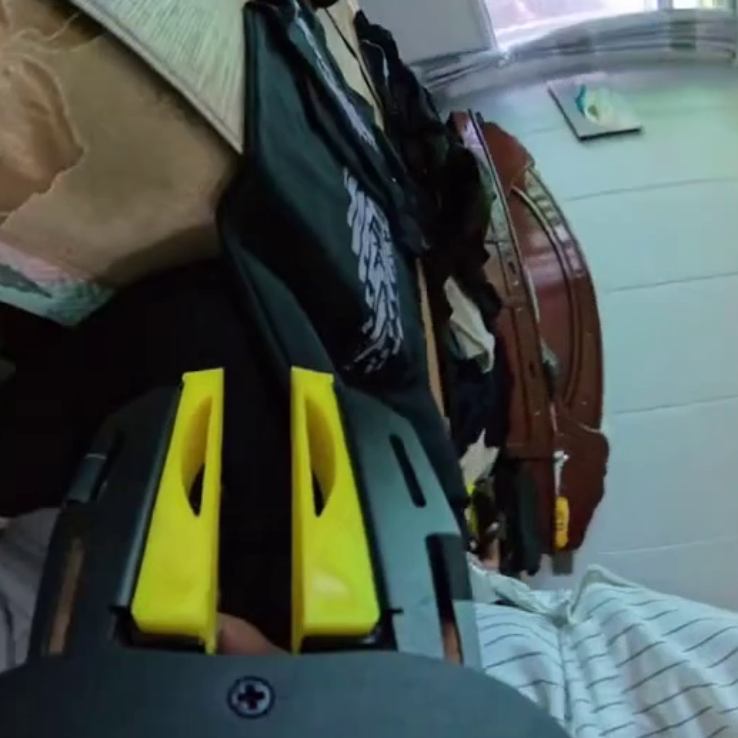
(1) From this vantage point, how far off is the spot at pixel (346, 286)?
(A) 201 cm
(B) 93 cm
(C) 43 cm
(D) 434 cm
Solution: C
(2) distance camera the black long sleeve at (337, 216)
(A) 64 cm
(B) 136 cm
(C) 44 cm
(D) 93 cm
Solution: C
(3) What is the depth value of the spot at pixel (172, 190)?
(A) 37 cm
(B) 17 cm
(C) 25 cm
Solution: C
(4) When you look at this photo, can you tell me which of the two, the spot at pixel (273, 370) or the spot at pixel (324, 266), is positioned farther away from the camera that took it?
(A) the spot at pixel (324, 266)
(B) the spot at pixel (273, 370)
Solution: A
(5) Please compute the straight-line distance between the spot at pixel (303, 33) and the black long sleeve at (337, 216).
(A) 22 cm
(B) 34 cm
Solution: B
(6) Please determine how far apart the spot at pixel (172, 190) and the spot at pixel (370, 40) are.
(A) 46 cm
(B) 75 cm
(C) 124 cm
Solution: C
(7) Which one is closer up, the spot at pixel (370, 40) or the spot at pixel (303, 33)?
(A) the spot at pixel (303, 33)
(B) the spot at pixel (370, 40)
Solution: A
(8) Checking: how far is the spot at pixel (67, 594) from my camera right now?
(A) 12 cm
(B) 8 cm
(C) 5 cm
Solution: C
